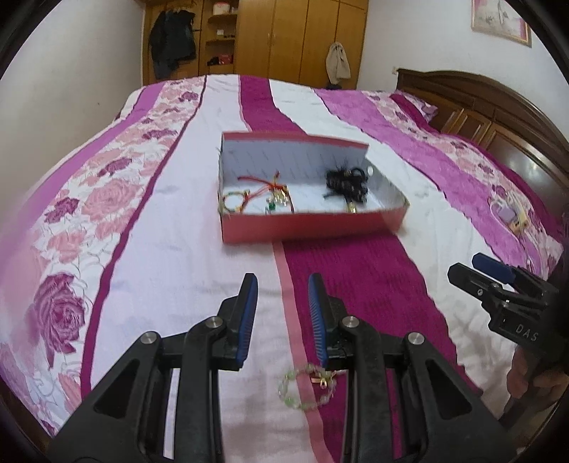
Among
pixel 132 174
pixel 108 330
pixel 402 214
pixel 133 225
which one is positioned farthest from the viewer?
pixel 132 174

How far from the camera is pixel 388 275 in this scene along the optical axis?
9.25 inches

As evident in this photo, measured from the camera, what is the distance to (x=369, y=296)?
213 millimetres

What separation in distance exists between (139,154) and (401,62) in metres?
2.399

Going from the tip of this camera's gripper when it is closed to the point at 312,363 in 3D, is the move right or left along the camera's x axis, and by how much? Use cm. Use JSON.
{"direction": "right", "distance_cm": 2.8}

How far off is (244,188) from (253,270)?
16.4cm

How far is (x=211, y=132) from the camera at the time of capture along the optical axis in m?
0.555

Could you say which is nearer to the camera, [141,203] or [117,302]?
[117,302]

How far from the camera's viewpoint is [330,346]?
6.8cm

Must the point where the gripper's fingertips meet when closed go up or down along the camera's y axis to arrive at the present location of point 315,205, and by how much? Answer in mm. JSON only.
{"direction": "up", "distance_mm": 68}

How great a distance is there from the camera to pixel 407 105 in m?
1.237

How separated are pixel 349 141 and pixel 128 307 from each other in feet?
1.336

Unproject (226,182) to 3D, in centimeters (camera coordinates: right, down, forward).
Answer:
(-9.1, -7.5, 35.6)

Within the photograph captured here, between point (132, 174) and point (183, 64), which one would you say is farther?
point (183, 64)

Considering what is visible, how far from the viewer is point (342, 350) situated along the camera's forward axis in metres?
0.065

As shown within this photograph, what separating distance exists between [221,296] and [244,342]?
0.132m

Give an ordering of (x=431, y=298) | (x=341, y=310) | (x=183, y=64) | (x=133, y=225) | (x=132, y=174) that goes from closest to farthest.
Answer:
(x=341, y=310)
(x=431, y=298)
(x=133, y=225)
(x=132, y=174)
(x=183, y=64)

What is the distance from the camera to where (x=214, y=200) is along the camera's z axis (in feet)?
1.026

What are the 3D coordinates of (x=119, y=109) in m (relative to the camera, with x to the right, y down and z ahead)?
(-1.882, -1.364, 1.747)

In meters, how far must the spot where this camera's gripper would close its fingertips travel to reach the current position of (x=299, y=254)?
0.123

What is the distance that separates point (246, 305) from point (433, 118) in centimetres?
175.1

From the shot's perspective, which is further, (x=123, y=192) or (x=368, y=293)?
(x=123, y=192)

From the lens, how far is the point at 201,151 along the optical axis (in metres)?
0.444

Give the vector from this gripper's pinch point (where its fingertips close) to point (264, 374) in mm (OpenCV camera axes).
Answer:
(-13, 85, 18)

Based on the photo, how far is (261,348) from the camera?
0.165 m

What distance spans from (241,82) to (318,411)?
1.363 m

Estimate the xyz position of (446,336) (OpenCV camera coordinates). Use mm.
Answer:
(188, 124, 172)
